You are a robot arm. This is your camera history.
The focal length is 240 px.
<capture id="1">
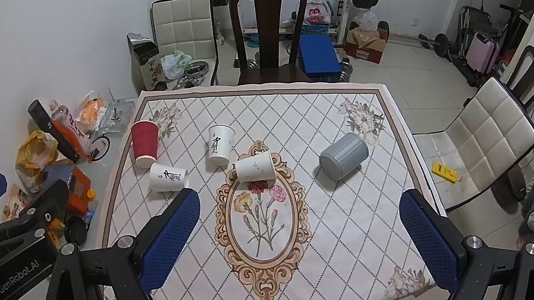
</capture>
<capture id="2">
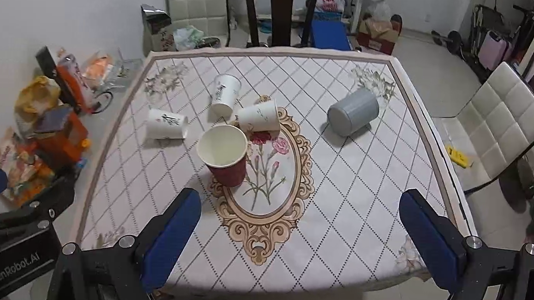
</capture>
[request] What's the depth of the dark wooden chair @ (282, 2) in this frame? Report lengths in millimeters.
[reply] 1199 mm
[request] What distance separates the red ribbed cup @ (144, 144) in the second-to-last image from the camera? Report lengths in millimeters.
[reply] 529 mm
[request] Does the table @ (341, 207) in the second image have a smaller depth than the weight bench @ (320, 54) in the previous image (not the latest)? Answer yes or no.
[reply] yes
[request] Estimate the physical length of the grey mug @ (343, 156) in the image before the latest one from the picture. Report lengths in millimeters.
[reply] 125 mm
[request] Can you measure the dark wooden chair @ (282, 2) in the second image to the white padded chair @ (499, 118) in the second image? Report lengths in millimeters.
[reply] 1239 mm
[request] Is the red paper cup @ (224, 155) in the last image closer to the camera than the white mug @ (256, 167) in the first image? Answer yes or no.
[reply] yes
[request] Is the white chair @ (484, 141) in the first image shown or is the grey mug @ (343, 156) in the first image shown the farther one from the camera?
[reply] the white chair
